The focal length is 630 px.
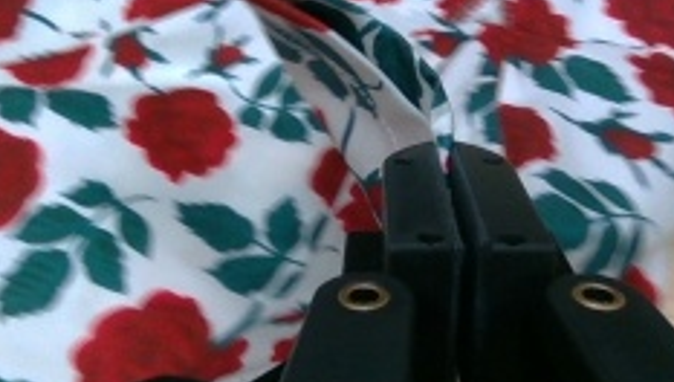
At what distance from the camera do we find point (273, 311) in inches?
5.91

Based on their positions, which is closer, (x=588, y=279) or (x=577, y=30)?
(x=588, y=279)

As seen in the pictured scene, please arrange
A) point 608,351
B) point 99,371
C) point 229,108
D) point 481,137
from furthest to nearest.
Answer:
point 229,108
point 481,137
point 99,371
point 608,351

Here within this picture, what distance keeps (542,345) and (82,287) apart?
10.8cm

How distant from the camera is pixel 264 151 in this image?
181mm

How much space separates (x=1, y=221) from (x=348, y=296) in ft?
0.367

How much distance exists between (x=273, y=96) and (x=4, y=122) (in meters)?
0.074

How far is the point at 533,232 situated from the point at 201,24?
0.514 ft

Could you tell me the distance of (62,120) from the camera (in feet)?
0.541

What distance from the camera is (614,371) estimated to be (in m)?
0.059

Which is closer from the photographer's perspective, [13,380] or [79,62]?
[13,380]

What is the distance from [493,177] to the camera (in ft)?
0.314

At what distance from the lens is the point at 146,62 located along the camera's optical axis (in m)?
0.206

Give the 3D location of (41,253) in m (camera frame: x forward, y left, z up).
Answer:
(0.149, 0.067, -0.014)

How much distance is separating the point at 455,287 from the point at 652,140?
109 mm

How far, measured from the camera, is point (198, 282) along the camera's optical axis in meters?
0.150

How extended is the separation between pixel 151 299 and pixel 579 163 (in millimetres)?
106

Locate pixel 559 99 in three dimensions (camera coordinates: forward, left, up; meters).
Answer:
(0.169, -0.061, 0.025)

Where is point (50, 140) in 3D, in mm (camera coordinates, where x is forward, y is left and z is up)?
(162, 71, 13)

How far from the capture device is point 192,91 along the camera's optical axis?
193 mm

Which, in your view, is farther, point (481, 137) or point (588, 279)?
point (481, 137)

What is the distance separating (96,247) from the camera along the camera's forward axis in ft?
0.492

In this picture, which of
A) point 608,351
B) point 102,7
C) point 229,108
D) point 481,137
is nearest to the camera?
point 608,351
